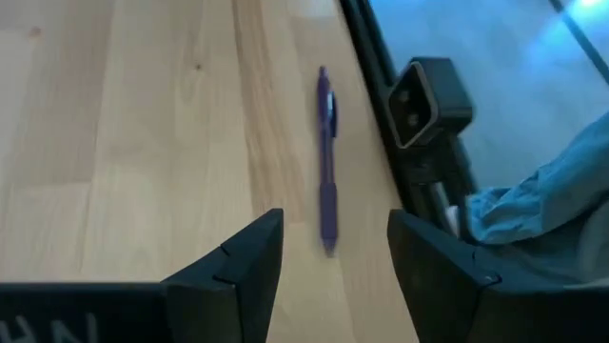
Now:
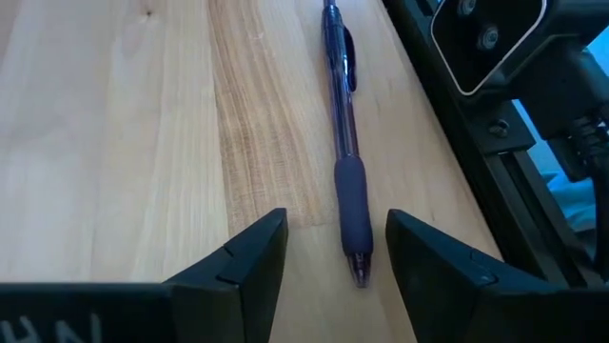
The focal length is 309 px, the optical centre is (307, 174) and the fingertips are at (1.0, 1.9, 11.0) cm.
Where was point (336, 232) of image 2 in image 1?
[318, 228]
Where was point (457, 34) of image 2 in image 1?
[398, 110]
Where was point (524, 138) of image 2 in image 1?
[434, 176]
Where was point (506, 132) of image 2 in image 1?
[425, 172]
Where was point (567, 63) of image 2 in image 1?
[448, 142]
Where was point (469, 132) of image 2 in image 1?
[403, 169]
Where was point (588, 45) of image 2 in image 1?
[460, 133]
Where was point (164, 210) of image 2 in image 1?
[213, 211]
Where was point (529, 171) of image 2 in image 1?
[435, 196]
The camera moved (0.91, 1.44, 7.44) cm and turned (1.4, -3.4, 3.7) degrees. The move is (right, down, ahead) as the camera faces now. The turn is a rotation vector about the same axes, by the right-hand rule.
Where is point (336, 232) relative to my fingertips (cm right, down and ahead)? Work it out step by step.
In image 1: (318, 228)
Lens distortion: small
Without the rotation = (318, 228) rotated by (-1.4, 3.4, -3.7) degrees = (340, 235)
Disparity in x = 340 - 336 = 4 px, too small to triangulate
Estimated depth ≈ 11.0 cm
Right of the camera = (x - centre x) × depth / focal length = (336 - 307) × 11.0 / 309 = 1.0 cm
Down from the camera = (y - centre y) × depth / focal length = (232 - 174) × 11.0 / 309 = 2.1 cm
Offset = (right, down, depth) - fingertips = (1.0, 2.1, 11.0) - (1.0, 1.9, 11.0) = (0.0, 0.2, 0.0) cm
Would the fingertips close on that exact spot? yes
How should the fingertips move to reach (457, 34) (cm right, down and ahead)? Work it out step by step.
In image 1: (398, 110)
Lens distortion: small
Without the rotation = (398, 110) rotated by (-1.4, 3.4, -3.7) degrees = (414, 110)
Disparity in y = 110 - 34 = 76 px
Pixels from centre = 110 - 174 = -64 px
Depth = (focal length × move down - pixels from centre × move ahead) / disparity = (309 × 1.44 - (-64) × 7.44) / 76 = (444.96 - (-476.16)) / 76 = 921.12 / 76 = 12.1 cm
Right of the camera = (x - centre x) × depth / focal length = (457 - 307) × 12.1 / 309 = 5.9 cm
Down from the camera = (y - centre y) × depth / focal length = (34 - 174) × 12.1 / 309 = -5.5 cm
Offset = (right, down, depth) - fingertips = (5.9, -5.5, 12.1) - (1.0, 1.9, 11.0) = (4.9, -7.4, 1.1) cm
Would the fingertips close on that exact spot? no
